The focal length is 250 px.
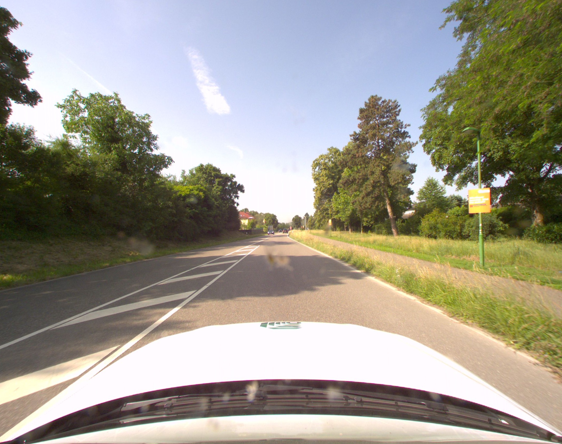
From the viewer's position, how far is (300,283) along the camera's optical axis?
699cm

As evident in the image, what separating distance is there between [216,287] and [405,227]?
34215mm

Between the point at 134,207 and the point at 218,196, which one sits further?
the point at 218,196

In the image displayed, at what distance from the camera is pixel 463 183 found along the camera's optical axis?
1980cm

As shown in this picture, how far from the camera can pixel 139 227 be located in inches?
830

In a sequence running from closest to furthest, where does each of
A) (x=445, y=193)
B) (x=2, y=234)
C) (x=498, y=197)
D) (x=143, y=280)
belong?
(x=143, y=280) → (x=2, y=234) → (x=498, y=197) → (x=445, y=193)

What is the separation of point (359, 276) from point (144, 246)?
1802cm

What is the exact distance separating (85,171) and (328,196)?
44726mm

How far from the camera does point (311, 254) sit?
1493 centimetres

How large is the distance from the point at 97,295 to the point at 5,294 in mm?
3098

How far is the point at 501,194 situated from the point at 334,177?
33.2 meters

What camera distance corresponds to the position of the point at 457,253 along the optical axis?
1166 cm

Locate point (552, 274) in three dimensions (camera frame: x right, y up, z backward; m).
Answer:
(7.88, -1.51, -7.40)

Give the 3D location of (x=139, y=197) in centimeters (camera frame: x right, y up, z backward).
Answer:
(-1196, 199, -2095)

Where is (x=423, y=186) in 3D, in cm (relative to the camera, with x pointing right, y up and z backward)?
(2269, 560, -4042)

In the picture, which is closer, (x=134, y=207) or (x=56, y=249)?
(x=56, y=249)

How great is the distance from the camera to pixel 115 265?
1195 centimetres

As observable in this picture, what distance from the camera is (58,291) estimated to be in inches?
265

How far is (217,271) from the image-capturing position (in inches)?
357

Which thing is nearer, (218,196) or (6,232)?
(6,232)

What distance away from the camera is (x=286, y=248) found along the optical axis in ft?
62.0

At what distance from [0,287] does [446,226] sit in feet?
88.3

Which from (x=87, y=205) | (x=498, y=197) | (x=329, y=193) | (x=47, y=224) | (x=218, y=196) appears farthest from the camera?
(x=329, y=193)
